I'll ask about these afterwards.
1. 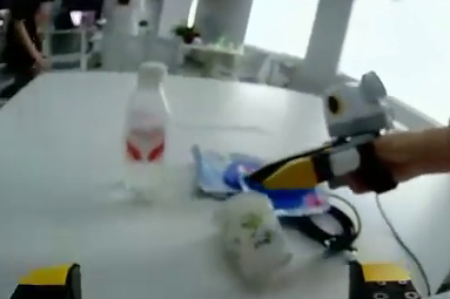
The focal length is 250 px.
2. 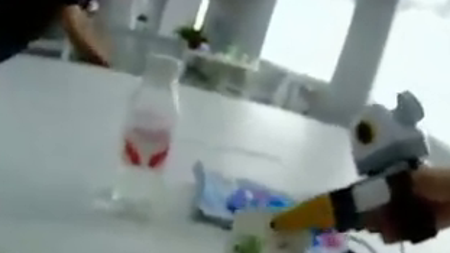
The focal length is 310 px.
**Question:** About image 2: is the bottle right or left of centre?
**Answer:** Left

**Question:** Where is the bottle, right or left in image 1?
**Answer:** Left

